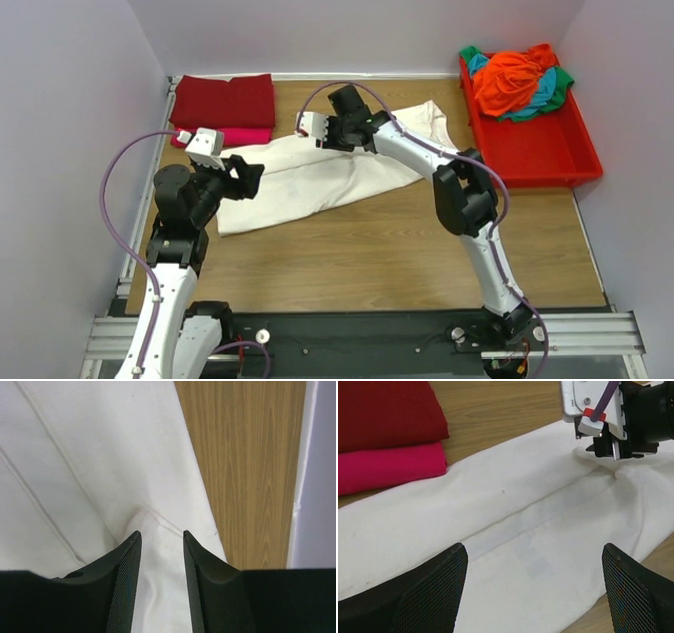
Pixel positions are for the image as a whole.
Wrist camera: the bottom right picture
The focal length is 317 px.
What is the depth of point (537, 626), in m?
0.35
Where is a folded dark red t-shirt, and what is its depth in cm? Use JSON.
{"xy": [358, 394], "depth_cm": 39.5}
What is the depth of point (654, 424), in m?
0.31
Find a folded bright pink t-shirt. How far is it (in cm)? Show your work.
Position in the image: (358, 471)
Opposite edges: (361, 451), (367, 489)
Size in pixels = sqrt((367 - 361)^2 + (489 - 451)^2) = 38 px
True size ≈ 4.6 cm
Distance = focal length * true size / size in pixels = 317 * 4.6 / 38 = 38.4 cm
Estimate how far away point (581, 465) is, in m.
0.47
